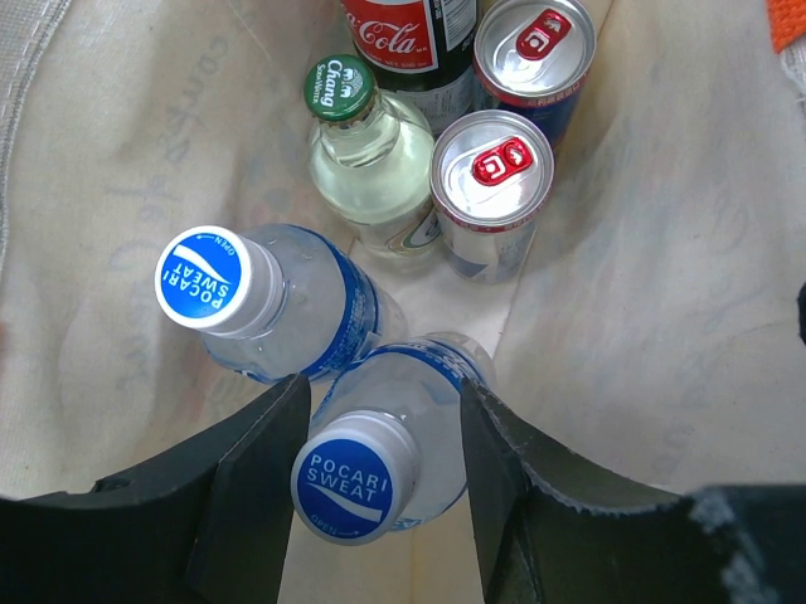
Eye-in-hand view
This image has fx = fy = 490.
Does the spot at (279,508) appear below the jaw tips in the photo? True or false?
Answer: True.
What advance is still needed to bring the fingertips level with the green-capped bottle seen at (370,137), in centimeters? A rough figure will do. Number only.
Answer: 10
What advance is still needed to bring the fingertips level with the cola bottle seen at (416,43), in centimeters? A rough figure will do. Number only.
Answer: 14
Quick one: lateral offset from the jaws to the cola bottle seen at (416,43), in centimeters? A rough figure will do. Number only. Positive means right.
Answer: 1
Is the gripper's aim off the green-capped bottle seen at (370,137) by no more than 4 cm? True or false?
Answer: True.
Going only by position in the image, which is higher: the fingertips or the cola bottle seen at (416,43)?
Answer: The cola bottle seen at (416,43).
